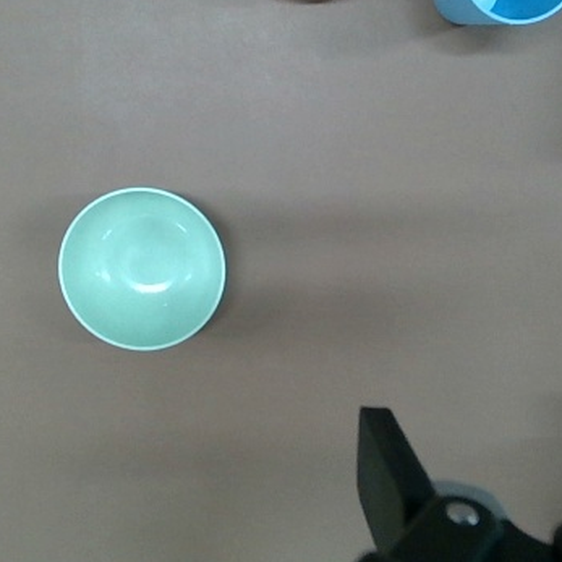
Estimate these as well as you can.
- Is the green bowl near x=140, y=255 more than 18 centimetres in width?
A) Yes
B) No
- B)
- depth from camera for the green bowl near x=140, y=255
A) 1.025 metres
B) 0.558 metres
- B)
